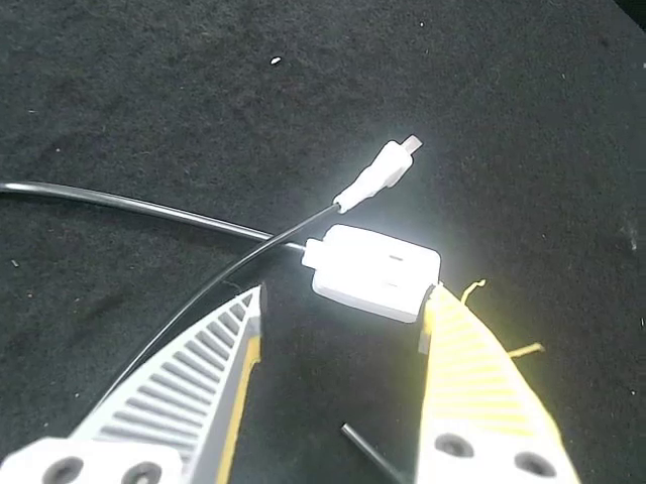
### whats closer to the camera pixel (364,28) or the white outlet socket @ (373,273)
The white outlet socket @ (373,273).

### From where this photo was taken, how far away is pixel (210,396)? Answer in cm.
8.9 cm.

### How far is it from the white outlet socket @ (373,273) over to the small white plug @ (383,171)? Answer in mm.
48 mm.

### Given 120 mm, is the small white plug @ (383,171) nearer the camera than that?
No.

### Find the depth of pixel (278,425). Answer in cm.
17.4 cm.

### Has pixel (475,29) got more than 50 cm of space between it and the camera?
No.

